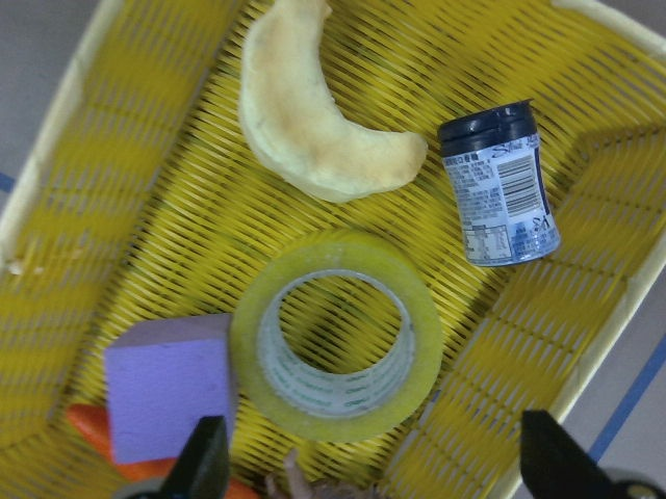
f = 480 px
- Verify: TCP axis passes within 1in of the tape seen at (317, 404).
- No
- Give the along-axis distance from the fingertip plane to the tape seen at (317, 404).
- 96mm
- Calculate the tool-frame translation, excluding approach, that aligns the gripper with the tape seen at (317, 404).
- Left by 22mm, then down by 35mm
